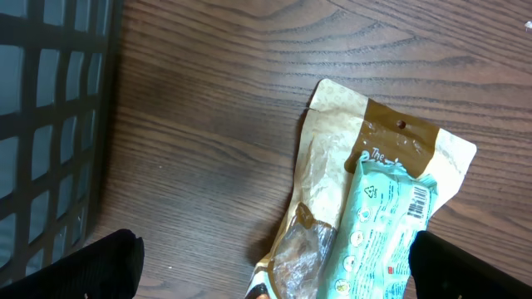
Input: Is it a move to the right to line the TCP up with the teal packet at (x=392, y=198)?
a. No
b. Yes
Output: b
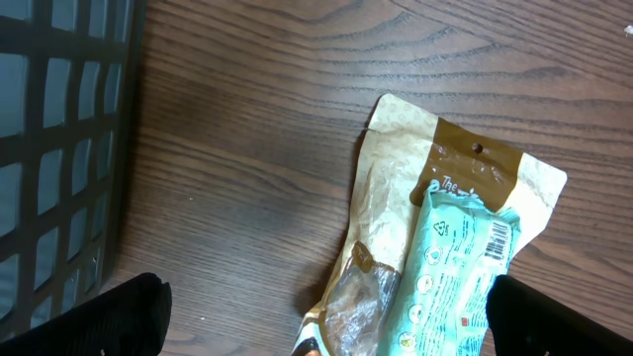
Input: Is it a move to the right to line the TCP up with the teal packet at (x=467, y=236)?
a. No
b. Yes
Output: b
